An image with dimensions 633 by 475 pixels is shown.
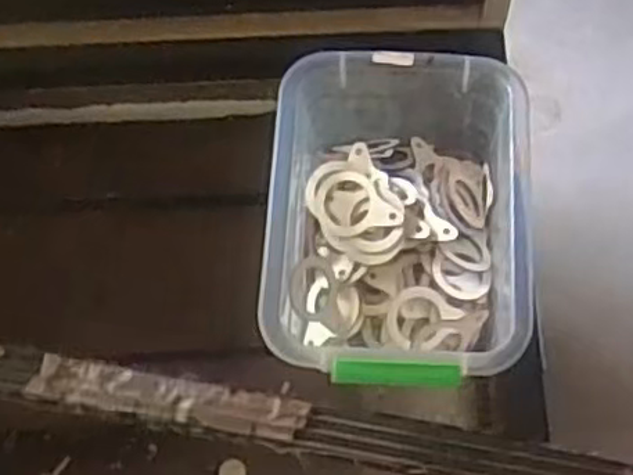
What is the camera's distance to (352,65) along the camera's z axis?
644 millimetres

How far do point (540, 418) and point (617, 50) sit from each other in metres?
1.217

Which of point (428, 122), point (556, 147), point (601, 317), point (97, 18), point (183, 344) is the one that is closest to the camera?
point (428, 122)

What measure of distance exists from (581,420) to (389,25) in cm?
93.7

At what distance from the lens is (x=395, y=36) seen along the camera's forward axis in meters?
0.800

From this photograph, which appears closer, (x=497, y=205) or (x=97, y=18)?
(x=497, y=205)

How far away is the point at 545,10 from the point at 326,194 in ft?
3.729

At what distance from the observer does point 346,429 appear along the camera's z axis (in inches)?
25.52

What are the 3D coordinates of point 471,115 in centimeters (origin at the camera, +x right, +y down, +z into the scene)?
(12.2, -9.6, 68.0)

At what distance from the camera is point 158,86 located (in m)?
0.830

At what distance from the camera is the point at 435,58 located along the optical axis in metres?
0.636

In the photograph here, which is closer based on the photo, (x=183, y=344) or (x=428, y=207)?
(x=428, y=207)

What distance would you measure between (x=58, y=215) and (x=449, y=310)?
365mm

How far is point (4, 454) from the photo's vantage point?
99.4 centimetres

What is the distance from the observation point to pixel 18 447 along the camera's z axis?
99.5 cm

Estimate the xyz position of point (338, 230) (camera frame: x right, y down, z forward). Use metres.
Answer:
(0.016, -0.005, 0.638)

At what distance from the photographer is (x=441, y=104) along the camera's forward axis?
27.66 inches

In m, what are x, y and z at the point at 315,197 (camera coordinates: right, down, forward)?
(-0.001, -0.030, 0.648)

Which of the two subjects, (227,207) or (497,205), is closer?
(497,205)

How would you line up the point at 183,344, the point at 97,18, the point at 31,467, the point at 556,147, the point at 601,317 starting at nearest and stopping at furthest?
the point at 97,18 < the point at 183,344 < the point at 31,467 < the point at 601,317 < the point at 556,147

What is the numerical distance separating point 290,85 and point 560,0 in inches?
43.68

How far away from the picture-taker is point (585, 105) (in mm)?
1678

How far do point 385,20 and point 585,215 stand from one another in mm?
918
